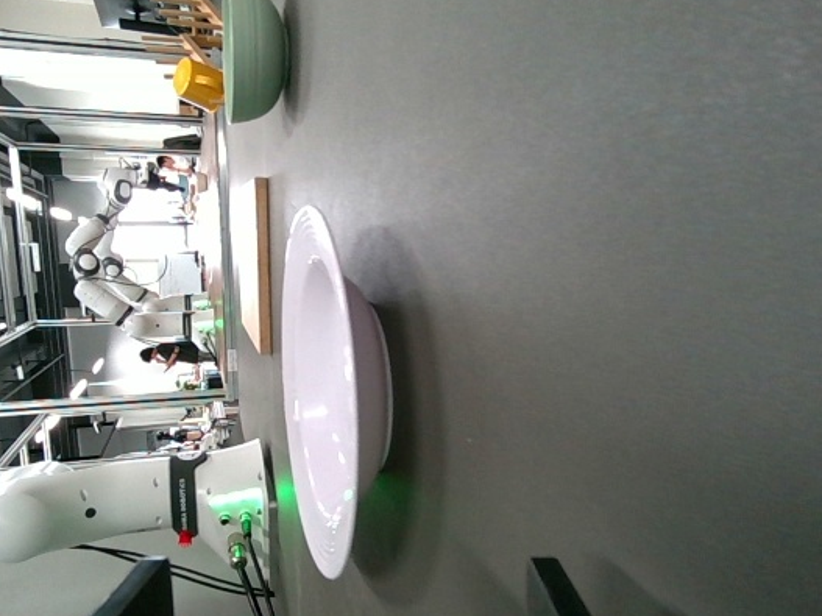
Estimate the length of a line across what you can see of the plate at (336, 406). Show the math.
Actual size: about 16.3 cm
Edge pixels: (330, 232), (345, 565)
Apparent size = sqrt((345 - 330)^2 + (565 - 232)^2) = 333 px
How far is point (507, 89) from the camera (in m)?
0.193
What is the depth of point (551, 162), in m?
0.172
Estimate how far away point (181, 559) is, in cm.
107.9
